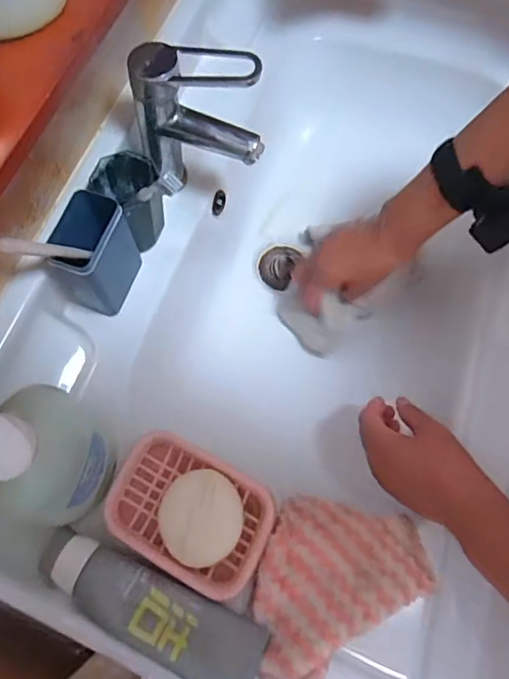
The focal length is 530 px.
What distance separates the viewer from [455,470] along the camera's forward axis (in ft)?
1.41

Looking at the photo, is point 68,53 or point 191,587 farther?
point 191,587

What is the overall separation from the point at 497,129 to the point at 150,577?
43.3 cm

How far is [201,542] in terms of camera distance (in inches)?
16.70

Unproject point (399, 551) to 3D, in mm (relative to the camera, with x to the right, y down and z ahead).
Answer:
(110, 158, 461)

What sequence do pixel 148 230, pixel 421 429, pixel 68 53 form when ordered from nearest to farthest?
1. pixel 68 53
2. pixel 421 429
3. pixel 148 230

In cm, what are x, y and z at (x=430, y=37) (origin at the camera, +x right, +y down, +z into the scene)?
(21.8, -37.6, 62.0)

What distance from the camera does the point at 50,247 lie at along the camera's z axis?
0.40 meters

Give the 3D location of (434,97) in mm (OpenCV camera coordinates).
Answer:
(223, -306, 638)

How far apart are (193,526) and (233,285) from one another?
31.7 centimetres

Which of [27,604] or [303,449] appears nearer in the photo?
[27,604]

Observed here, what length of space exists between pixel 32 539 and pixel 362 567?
0.26m

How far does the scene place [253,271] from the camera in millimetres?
674

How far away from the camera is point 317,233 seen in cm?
64.9

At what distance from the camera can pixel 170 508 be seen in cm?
42.8

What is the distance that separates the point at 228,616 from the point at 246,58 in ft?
1.41

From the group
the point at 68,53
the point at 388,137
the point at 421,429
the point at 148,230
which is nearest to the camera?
the point at 68,53

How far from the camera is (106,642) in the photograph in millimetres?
406

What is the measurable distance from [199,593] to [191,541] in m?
0.04

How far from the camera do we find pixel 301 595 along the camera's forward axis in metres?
0.43

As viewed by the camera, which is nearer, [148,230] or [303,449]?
[148,230]

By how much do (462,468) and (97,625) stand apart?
0.943ft

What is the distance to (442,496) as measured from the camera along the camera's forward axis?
1.422 feet
